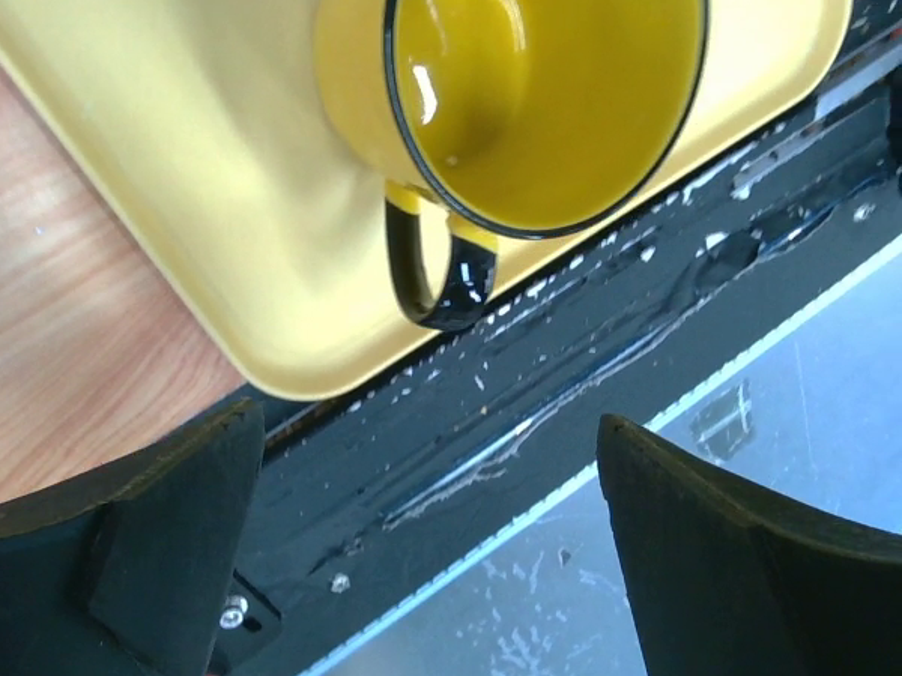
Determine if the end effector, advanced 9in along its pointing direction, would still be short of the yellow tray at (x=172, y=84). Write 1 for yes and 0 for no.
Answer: 0
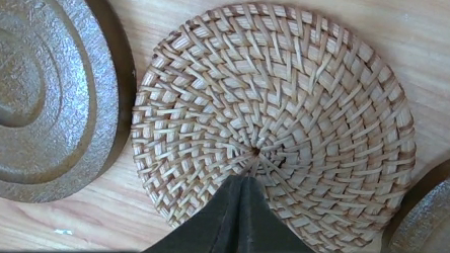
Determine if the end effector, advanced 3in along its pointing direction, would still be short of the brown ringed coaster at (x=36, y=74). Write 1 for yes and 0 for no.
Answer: 0
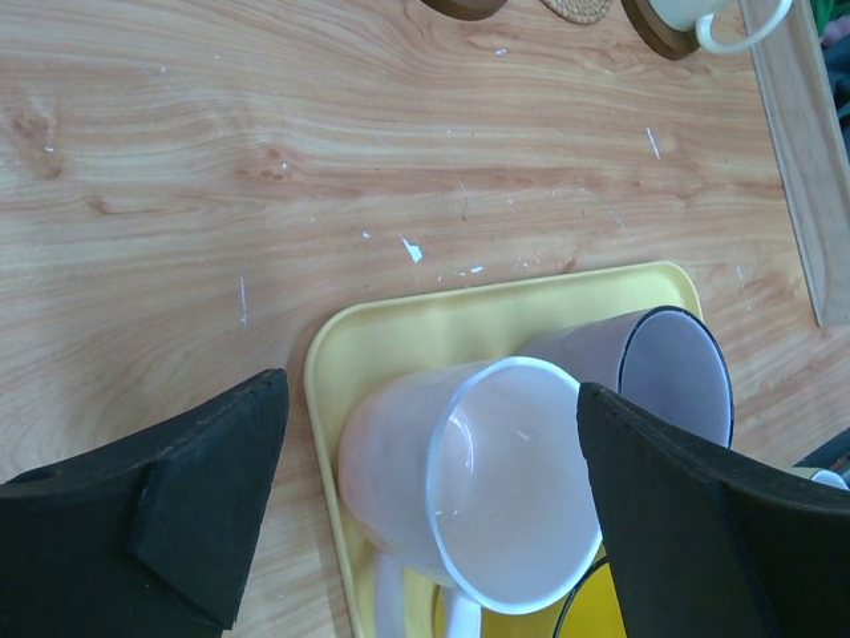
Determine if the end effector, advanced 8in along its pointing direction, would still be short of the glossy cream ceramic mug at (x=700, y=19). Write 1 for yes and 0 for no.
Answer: 1
